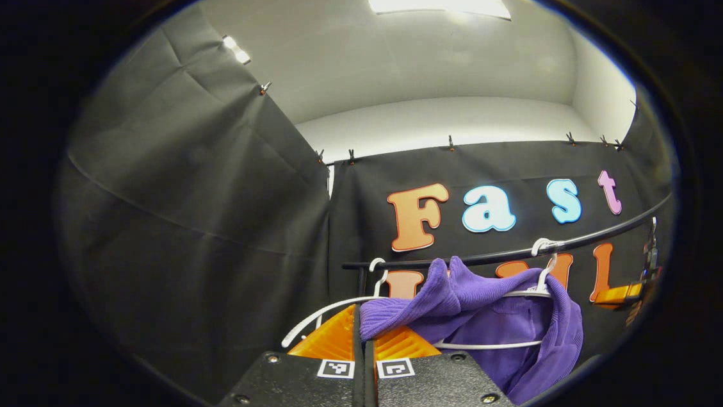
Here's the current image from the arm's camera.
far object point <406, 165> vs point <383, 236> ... point <406, 165>
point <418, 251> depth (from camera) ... 71.3 cm
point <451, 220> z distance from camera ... 72.7 cm
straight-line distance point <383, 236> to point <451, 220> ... 27.7 cm
